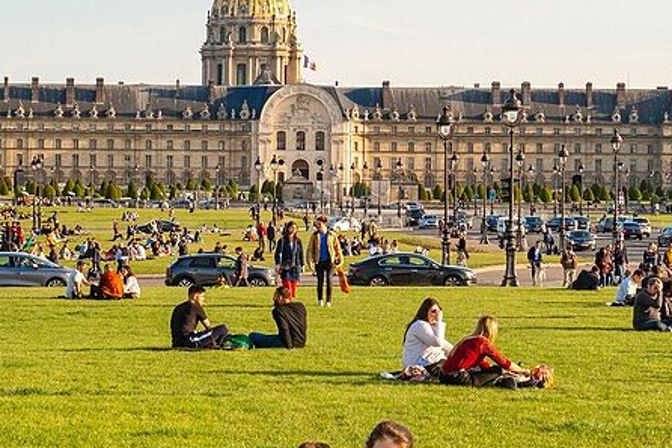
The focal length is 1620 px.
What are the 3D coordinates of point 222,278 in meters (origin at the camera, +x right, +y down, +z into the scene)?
(-3.04, 1.45, 43.30)

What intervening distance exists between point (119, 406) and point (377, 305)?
57.2 ft

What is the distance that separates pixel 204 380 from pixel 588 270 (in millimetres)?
23652

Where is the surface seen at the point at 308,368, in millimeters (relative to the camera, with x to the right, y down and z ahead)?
(-339, 1739, 19536)

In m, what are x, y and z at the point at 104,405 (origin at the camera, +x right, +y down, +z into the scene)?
(-2.21, 1.73, 15.42)

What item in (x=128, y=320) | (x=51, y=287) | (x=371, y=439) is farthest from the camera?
(x=51, y=287)

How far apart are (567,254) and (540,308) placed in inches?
626

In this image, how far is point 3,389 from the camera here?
54.4 feet

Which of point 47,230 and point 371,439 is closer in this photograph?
point 371,439

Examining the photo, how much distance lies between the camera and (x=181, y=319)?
22.0m

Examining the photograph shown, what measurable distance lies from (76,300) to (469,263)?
2542 centimetres

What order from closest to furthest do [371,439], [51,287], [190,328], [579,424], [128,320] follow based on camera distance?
[371,439]
[579,424]
[190,328]
[128,320]
[51,287]

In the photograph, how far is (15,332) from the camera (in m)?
25.5

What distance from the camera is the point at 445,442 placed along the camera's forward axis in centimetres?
1353

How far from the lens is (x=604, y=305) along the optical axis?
33.2 meters

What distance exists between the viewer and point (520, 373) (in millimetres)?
17405

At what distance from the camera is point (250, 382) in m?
17.9

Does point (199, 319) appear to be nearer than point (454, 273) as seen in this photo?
Yes

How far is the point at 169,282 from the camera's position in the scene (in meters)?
43.4

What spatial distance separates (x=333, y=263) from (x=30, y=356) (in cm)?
1252

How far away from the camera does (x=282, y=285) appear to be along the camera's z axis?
23296 millimetres

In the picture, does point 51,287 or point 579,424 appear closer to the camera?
point 579,424

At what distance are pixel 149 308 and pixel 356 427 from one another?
17.7 metres
